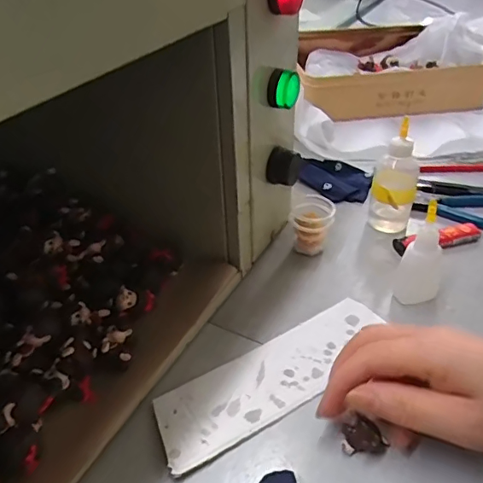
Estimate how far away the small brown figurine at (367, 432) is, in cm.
29.5
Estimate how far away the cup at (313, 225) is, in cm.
44.2
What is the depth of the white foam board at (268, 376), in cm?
34.3
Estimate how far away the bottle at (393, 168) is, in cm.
44.9
